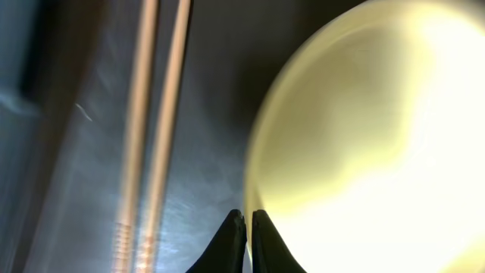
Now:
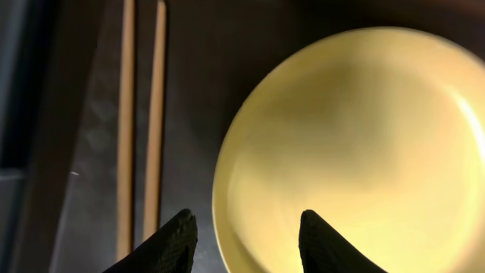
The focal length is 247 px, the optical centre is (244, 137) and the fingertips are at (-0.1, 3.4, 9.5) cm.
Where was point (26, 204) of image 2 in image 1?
[39, 142]
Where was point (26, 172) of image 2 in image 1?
[43, 112]
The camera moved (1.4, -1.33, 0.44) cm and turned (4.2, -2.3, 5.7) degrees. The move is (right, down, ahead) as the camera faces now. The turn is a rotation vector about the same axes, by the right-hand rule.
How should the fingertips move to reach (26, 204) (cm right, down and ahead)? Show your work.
In image 1: (39, 142)
Lens distortion: small
Without the rotation = (39, 142) rotated by (-4.2, 2.3, -5.7) degrees = (56, 179)
Parallax in x = 56 - 26 = 30 px
Pixels from centre = 56 - 244 = -188 px
Depth = (focal length * move right - pixels from centre * move ahead) / parallax = (247 * 1.4 - (-188) * 0.44) / 30 = (345.8 - (-82.72)) / 30 = 428.52 / 30 = 14.3 cm
Right of the camera ~ -12.8 cm
Down from the camera ~ 3.9 cm
From the fingertips = (right, down, depth) - fingertips = (-12.8, 3.9, 14.3) - (-0.1, 3.4, 9.5) = (-12.7, 0.5, 4.8) cm
If I closed now, would that point be between the fingertips? no
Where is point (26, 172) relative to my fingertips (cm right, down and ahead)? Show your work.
In image 1: (43, 112)
Lens distortion: small
Without the rotation = (43, 112) rotated by (-4.2, 2.3, -5.7) degrees = (59, 150)
Parallax in x = 59 - 26 = 33 px
Pixels from centre = 59 - 244 = -185 px
Depth = (focal length * move right - pixels from centre * move ahead) / parallax = (247 * 1.4 - (-185) * 0.44) / 33 = (345.8 - (-81.4)) / 33 = 427.2 / 33 = 12.9 cm
Right of the camera = (x - centre x) * depth / focal length = (26 - 244) * 12.9 / 247 = -11.4 cm
Down from the camera = (y - centre y) * depth / focal length = (172 - 137) * 12.9 / 247 = 1.8 cm
From the fingertips = (right, down, depth) - fingertips = (-11.4, 1.8, 12.9) - (-0.1, 3.4, 9.5) = (-11.3, -1.6, 3.4) cm
If I closed now, would that point be between the fingertips? no
